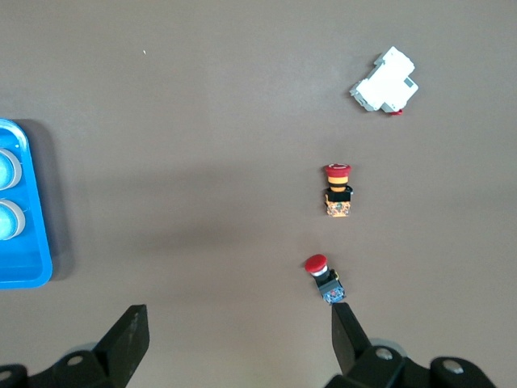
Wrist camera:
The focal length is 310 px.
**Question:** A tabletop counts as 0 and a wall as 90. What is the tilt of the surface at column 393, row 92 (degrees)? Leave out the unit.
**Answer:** 1

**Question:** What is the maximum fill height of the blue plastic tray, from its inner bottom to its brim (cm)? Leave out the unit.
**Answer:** 3.0

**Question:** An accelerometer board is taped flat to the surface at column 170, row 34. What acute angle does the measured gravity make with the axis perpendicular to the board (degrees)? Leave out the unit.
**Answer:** 0

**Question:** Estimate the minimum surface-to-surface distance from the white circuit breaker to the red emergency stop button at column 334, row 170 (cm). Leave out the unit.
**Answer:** 8.2

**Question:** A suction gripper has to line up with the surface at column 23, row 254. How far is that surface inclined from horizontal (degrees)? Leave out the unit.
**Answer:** 2

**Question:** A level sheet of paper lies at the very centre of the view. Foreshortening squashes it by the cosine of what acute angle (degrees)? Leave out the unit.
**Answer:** 12

